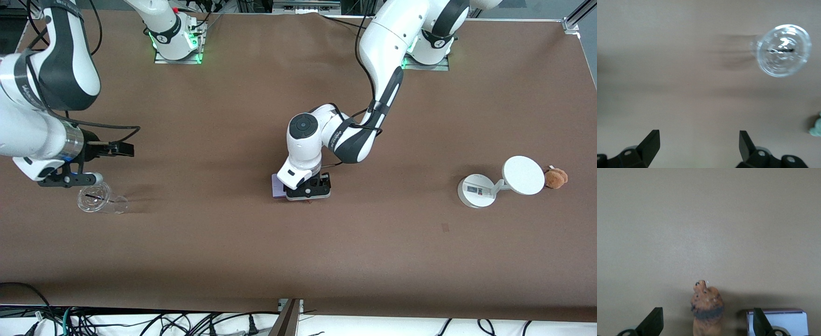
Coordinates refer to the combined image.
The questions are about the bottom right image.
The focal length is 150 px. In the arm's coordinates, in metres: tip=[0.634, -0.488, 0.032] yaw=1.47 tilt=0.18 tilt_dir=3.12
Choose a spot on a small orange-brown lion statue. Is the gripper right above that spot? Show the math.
Small orange-brown lion statue: pixel (706, 315)
Going straight down, the gripper lands at: (708, 311)
Error right in the picture ≈ 0.000 m
Error up in the picture ≈ 0.004 m
Picture right, in the arm's axes = (cos(yaw), sin(yaw)) = (cos(1.47), sin(1.47)) = (0.101, 0.995)
Picture up, in the arm's axes = (-sin(yaw), cos(yaw)) = (-0.995, 0.101)
Move = error right × picture right + error up × picture up = 0.000 × (0.101, 0.995) + 0.004 × (-0.995, 0.101) = (-0.004, 0.000) m
New position = tip + move = (0.634, -0.488) + (-0.004, 0.000) = (0.630, -0.488) m
Distance to move = √((-0.004)² + 0.000²) = 0.004 m
Lined up (within 0.02 m)? 0.004 < 0.02, so yes
